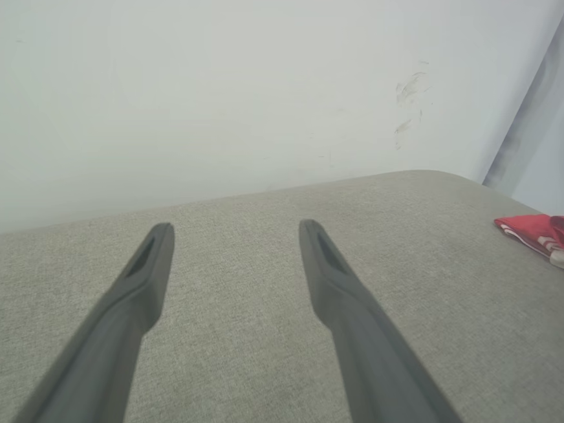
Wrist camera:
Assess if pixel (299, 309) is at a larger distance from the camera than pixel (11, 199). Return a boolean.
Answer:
false
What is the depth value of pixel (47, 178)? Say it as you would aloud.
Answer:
forty-four centimetres
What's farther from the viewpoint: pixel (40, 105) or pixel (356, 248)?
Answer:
pixel (40, 105)
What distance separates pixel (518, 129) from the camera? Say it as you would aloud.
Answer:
one hundred centimetres
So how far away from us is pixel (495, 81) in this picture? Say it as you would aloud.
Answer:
eighty-seven centimetres
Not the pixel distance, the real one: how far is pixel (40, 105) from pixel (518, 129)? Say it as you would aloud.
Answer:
one hundred twenty-one centimetres
